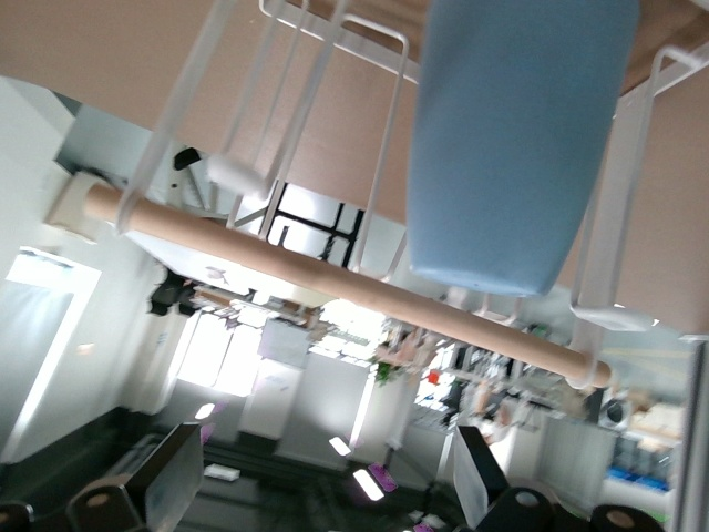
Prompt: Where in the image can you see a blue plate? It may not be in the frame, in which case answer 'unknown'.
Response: unknown

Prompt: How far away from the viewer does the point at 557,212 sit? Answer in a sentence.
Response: The point at 557,212 appears at a camera distance of 15.9 cm.

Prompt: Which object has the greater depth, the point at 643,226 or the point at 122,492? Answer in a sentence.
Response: Out of the point at 643,226 and the point at 122,492, the one further from the camera is the point at 643,226.

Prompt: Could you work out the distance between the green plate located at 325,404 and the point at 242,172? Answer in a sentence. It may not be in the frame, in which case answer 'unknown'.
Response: unknown

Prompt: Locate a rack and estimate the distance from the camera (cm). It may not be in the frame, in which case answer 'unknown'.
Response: 307,106, 21.1 cm

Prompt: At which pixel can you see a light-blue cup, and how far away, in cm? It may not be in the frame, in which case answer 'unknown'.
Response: 515,145, 16.0 cm

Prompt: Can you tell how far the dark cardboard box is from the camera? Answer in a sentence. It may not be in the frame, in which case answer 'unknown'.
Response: unknown

